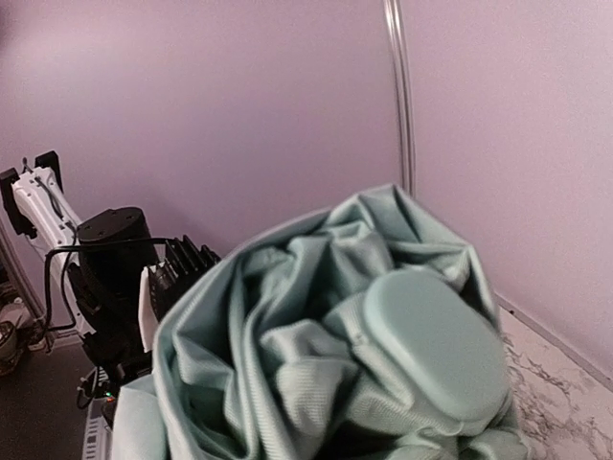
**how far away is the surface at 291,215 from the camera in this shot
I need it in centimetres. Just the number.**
79.2

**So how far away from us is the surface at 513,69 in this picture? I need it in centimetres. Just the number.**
44.7

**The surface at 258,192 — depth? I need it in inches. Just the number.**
29.3

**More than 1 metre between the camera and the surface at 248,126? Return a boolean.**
False

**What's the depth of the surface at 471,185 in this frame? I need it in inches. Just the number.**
25.5

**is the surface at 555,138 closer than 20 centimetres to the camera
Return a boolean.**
False

